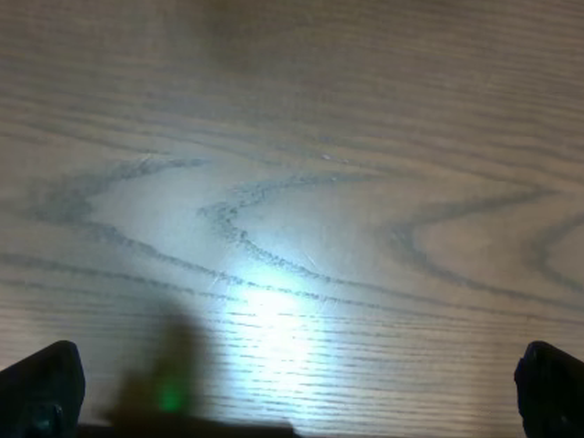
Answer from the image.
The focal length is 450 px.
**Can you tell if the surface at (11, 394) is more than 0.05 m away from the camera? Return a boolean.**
true

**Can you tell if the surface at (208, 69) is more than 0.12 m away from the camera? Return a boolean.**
true

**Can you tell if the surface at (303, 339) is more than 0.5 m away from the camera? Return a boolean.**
false

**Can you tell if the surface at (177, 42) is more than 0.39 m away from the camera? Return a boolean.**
false

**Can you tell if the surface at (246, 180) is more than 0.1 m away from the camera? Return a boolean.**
true

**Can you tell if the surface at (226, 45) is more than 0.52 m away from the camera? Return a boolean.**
false

